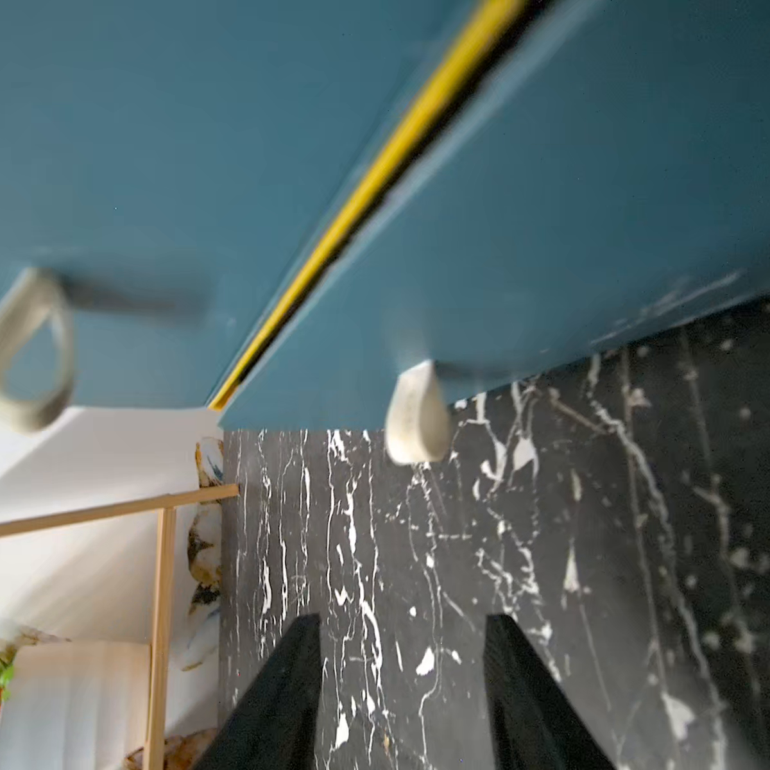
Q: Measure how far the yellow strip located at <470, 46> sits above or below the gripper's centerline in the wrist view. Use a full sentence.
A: For the arm to point straight at the yellow strip located at <470, 46>, its up/down shift in the gripper's own frame is 9.6 cm up.
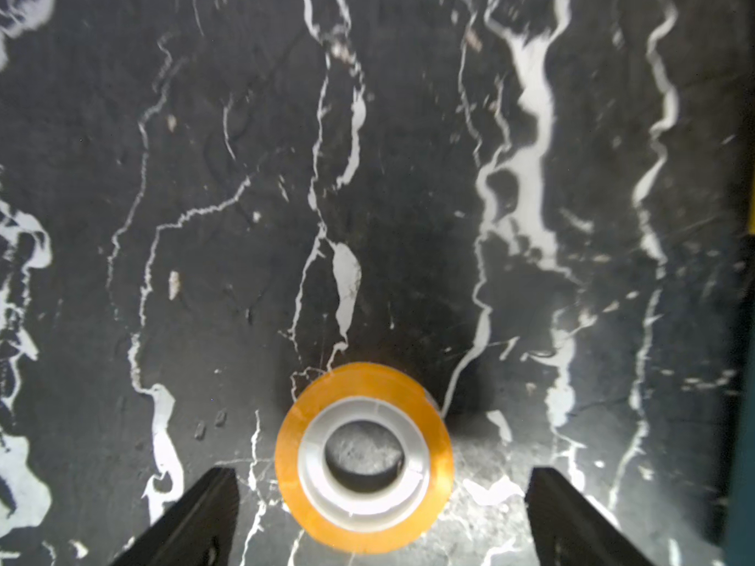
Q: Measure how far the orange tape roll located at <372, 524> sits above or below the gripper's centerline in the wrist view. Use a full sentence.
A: For the arm to point straight at the orange tape roll located at <372, 524>, its up/down shift in the gripper's own frame is 2.1 cm down.
